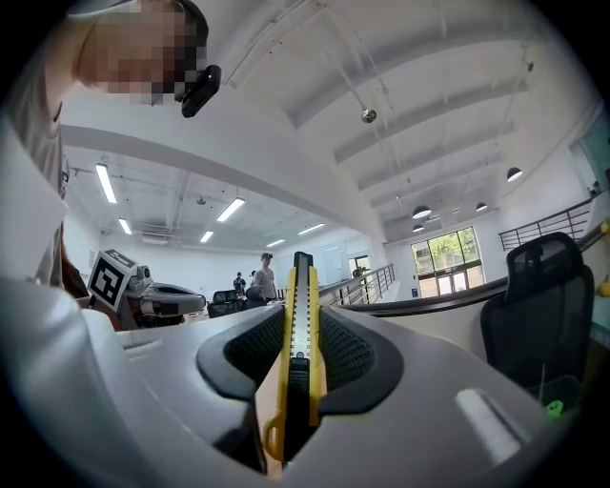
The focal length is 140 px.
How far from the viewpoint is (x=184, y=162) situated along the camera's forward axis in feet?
2.956

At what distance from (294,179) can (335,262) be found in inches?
172.00

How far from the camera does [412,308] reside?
52.2 centimetres

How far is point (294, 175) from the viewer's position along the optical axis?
181.4cm

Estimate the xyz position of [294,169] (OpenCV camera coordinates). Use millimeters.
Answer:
(-142, -979, 1835)

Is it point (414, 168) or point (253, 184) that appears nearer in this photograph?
point (253, 184)

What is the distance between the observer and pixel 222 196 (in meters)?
3.808

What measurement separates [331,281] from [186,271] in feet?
19.629

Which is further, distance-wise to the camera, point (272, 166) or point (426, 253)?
point (426, 253)

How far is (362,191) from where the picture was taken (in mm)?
4264

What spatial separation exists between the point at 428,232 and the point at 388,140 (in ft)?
15.445

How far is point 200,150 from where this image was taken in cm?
91.4

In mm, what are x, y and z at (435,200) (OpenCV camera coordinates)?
(5567, -1739, 4801)

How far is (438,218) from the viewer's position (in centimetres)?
480.1

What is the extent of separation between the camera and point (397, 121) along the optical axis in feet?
7.014

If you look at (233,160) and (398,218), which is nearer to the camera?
(233,160)

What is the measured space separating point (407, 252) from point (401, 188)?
10.582ft
